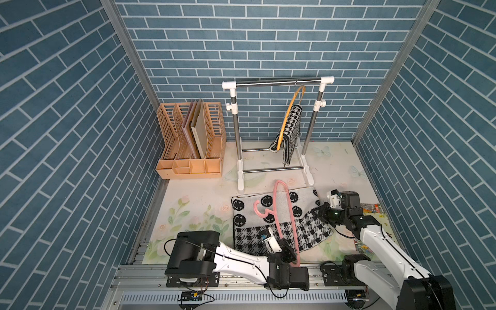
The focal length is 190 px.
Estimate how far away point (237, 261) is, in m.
0.462
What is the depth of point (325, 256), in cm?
81.2
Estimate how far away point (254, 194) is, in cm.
97.3
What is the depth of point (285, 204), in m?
0.944
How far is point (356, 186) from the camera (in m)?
1.030
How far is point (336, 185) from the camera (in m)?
1.033
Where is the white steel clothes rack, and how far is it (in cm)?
(309, 177), 101.2 cm
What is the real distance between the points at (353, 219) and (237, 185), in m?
0.544
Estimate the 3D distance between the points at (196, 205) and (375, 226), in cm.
76.3
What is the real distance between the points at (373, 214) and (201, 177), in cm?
89.5
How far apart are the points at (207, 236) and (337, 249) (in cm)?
63.4
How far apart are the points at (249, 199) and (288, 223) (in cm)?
21.4
